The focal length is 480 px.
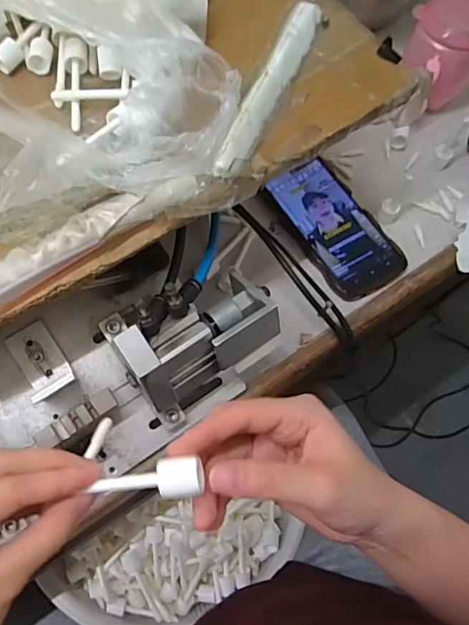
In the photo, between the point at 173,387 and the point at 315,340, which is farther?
the point at 315,340

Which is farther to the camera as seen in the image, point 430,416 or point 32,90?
point 430,416

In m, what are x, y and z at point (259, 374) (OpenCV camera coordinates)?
(0.021, 0.060, 0.461)

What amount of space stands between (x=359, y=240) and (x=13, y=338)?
0.354 meters

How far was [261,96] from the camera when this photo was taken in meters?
0.379

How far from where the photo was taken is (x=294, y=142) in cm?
38.1

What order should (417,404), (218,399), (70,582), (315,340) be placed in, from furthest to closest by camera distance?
1. (417,404)
2. (70,582)
3. (315,340)
4. (218,399)

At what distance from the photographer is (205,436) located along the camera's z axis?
0.243 meters

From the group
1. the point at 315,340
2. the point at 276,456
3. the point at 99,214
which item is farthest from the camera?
the point at 315,340

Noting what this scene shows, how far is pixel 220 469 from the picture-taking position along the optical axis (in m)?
0.233

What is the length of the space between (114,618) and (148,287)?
0.384 metres

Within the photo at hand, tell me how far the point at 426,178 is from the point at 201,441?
0.458m

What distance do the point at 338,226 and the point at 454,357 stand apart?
0.912 m

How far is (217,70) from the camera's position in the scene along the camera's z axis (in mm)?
354

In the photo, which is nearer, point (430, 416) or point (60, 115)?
point (60, 115)

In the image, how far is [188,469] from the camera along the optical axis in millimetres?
229

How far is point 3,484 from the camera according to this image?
20.8 cm

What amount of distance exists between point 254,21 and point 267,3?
0.022 meters

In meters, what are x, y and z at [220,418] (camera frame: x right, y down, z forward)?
(-0.009, 0.056, 0.250)

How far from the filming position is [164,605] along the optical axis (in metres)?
0.529

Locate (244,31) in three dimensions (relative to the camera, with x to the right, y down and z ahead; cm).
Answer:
(0.5, -23.1, 42.6)

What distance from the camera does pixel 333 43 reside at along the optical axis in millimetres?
417

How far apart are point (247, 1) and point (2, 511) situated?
1.438ft
